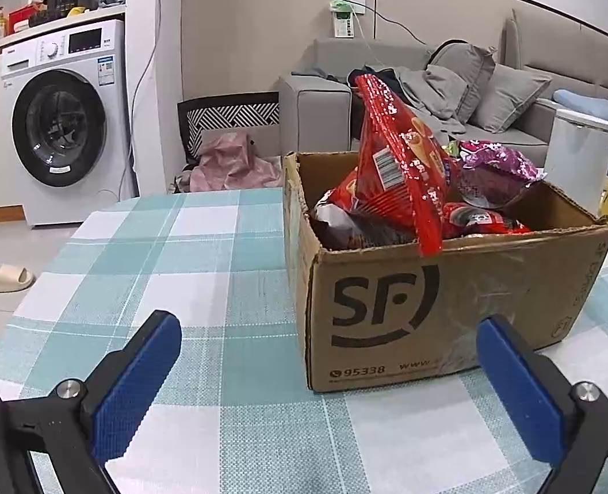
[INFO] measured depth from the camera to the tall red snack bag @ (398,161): 14.9 centimetres
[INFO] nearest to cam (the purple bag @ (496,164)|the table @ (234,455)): the table
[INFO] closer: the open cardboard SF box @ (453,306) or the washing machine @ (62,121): the open cardboard SF box
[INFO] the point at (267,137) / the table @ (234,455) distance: 201.3 centimetres
